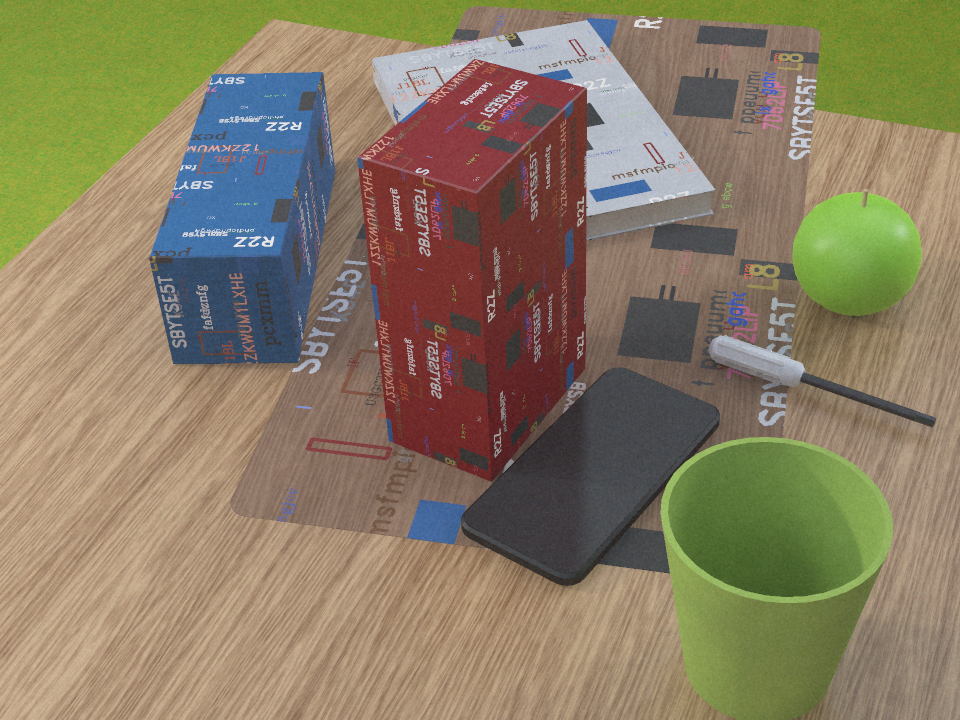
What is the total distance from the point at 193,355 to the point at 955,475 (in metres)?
0.407

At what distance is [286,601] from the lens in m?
0.694

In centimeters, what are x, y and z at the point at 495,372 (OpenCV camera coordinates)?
(0.7, 0.6, 71.0)

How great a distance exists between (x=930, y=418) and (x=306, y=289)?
35.0cm

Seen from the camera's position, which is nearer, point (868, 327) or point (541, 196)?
point (541, 196)

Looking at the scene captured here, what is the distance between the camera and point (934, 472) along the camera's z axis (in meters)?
0.741

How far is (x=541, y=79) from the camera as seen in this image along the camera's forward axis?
0.707 metres

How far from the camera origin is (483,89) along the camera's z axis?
2.303 ft

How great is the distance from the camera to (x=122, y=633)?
68.4 centimetres

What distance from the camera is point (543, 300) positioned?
733 millimetres

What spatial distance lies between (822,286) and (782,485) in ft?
0.668

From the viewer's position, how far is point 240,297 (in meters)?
0.797

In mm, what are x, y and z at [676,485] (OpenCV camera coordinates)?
(81, 52, 613)

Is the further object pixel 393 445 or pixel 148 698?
pixel 393 445

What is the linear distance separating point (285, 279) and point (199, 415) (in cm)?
8.6

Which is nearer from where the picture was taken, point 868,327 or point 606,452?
point 606,452

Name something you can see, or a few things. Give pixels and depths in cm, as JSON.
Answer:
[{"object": "box", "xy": [479, 262], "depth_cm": 66.0}, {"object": "screwdriver", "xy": [796, 375], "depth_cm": 78.4}]

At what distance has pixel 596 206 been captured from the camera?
89.9 cm
